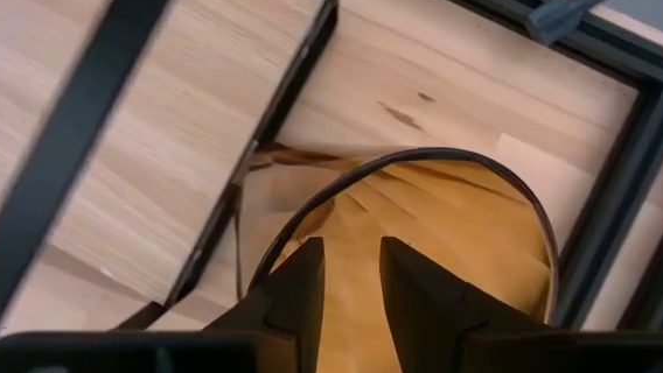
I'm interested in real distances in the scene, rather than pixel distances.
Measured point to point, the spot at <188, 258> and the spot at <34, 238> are 8.8 cm apart.
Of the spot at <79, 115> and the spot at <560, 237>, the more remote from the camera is the spot at <560, 237>.
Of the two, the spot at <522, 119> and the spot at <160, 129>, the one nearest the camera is the spot at <160, 129>.
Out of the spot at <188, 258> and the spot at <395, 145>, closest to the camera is the spot at <188, 258>.
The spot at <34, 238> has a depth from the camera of 20.8 cm.
